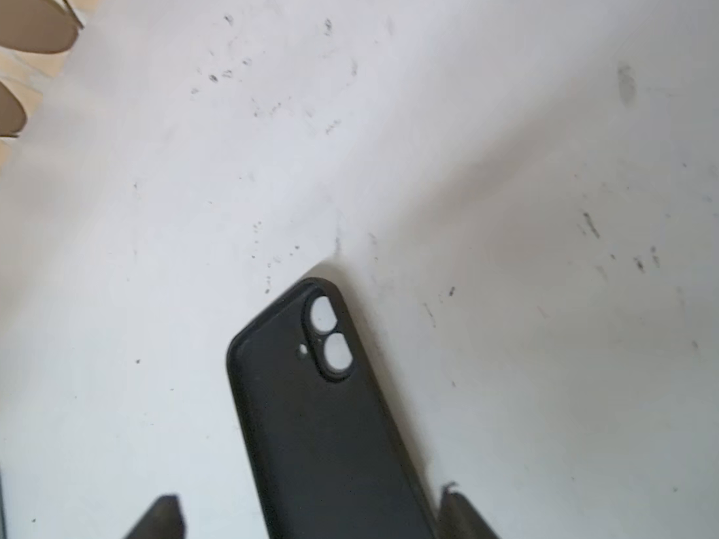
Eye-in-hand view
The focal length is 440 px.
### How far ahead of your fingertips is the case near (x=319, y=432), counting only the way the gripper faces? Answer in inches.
3.1

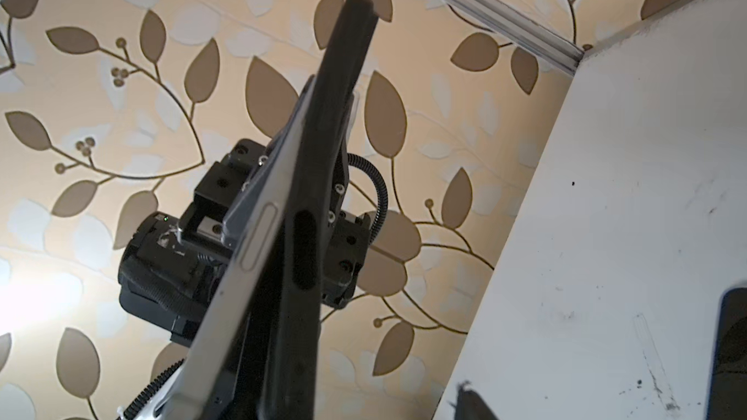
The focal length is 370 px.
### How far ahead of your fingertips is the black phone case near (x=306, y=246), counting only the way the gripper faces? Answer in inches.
0.5

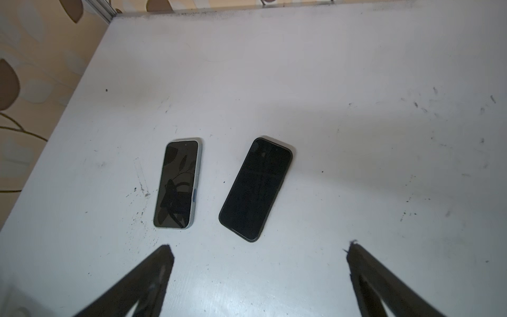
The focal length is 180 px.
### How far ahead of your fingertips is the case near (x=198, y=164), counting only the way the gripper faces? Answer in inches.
8.9

